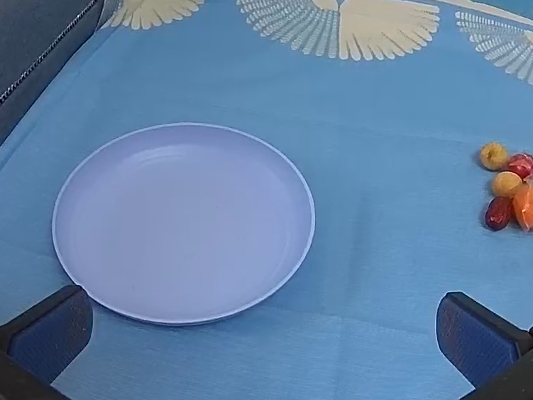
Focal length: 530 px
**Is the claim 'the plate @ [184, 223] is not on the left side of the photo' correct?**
no

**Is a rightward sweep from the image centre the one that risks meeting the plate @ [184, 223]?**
no

